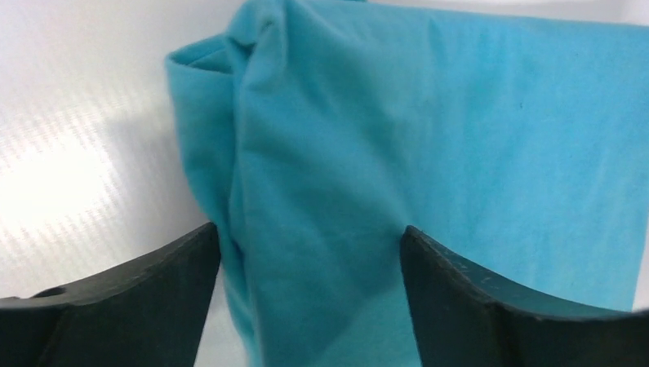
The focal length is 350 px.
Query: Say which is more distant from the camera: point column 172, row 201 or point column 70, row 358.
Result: Point column 172, row 201.
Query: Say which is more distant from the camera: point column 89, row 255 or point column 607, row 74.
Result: Point column 607, row 74.
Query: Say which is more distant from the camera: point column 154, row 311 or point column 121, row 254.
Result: Point column 121, row 254.
